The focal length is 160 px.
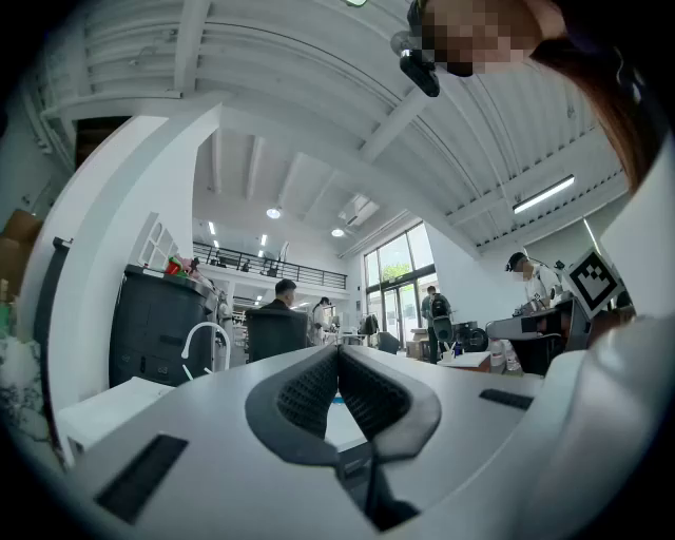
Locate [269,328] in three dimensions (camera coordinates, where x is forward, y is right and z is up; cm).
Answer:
(113.8, -51.9, -47.1)

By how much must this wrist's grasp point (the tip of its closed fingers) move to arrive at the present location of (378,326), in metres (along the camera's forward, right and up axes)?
(5.984, 1.656, -2.310)

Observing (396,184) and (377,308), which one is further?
(377,308)

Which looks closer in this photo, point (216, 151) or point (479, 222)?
point (479, 222)

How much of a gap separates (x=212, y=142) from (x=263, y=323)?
611.2cm

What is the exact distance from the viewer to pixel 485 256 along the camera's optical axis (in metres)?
3.322

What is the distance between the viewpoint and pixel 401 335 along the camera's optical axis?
529.6 cm

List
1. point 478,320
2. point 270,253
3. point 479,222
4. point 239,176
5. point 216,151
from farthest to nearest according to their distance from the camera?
point 270,253
point 239,176
point 216,151
point 478,320
point 479,222

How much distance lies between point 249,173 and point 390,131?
5.990 metres

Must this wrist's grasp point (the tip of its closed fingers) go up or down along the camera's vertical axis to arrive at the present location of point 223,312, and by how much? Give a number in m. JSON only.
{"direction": "down", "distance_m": 0.492}

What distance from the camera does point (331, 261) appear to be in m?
8.363

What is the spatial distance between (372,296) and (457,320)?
12.115 ft

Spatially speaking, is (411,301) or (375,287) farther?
(375,287)

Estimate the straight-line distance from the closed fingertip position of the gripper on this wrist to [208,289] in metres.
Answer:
1.034

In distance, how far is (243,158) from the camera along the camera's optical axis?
458.3 centimetres

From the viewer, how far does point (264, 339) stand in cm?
114.1

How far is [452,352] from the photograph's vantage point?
55.40 inches

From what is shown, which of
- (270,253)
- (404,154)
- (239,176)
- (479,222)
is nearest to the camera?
(404,154)

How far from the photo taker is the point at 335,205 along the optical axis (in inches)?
260.26

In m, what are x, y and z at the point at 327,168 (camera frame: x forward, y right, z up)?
(5.166, -0.329, 3.570)

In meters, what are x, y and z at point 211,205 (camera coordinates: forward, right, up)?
(5.353, -5.168, 2.594)

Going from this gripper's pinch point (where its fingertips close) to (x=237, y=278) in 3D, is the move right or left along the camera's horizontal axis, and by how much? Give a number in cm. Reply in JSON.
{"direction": "left", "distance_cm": 383.8}

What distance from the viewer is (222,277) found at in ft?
17.358

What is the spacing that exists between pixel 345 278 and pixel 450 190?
695.0 centimetres

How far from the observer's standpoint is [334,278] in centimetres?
826.8

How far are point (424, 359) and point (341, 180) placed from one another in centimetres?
631.1

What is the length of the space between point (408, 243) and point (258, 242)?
6299 mm
